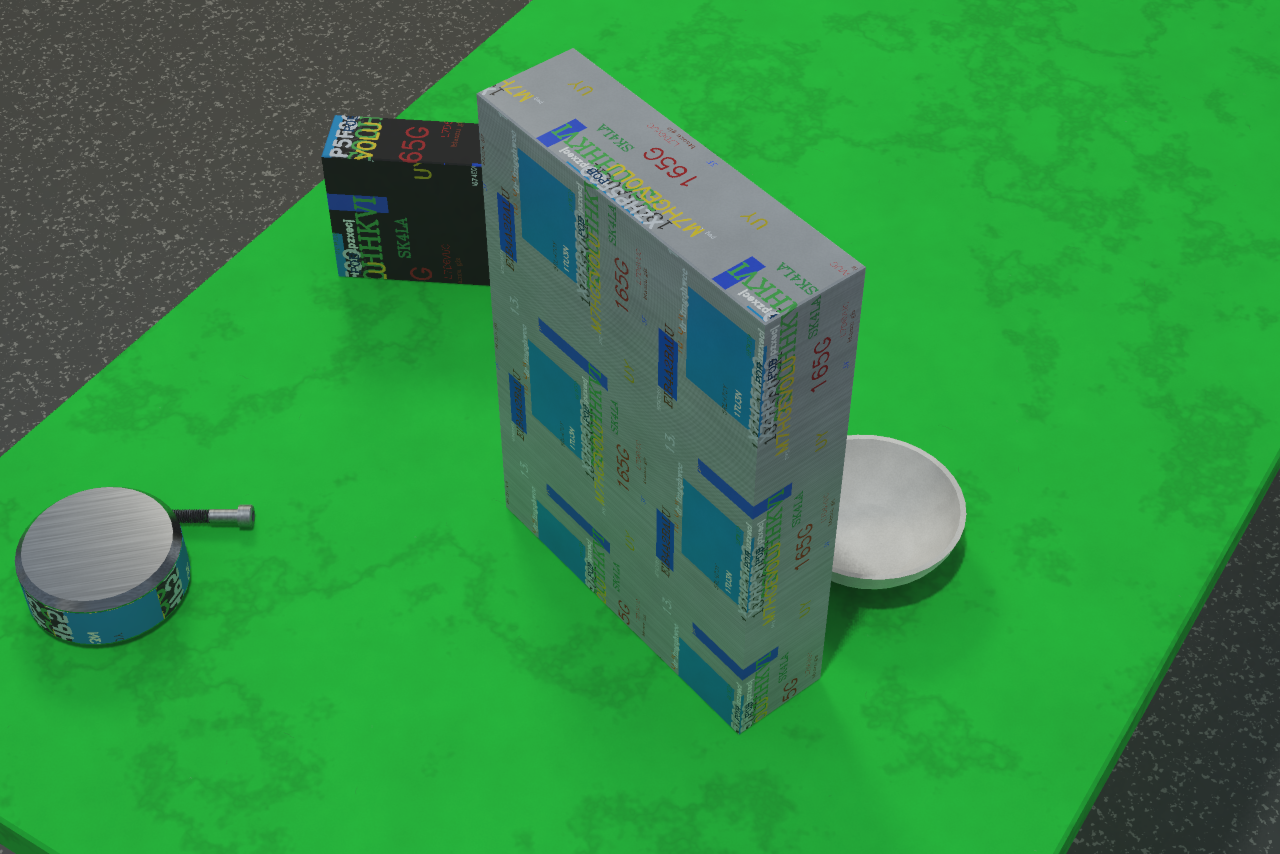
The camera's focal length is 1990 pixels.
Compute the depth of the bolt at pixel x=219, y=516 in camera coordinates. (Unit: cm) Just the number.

107.0

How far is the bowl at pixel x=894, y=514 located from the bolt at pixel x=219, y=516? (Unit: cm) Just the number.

36.5

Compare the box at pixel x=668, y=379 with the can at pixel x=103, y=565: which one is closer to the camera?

box

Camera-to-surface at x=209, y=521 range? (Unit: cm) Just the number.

107.2

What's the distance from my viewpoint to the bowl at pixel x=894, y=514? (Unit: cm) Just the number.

107.9

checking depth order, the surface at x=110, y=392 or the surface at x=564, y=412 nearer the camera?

surface at x=564, y=412

